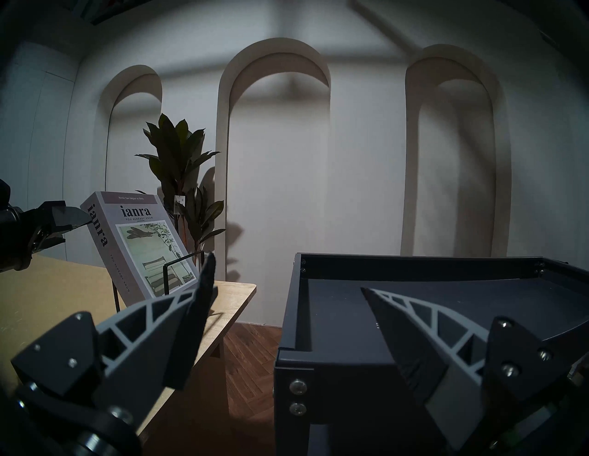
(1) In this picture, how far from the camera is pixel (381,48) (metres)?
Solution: roughly 1.34 metres
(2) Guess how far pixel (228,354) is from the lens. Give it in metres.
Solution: roughly 1.38 metres
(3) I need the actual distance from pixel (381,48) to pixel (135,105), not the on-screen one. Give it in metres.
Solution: roughly 2.10 metres
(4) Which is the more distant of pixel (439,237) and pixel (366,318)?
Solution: pixel (439,237)
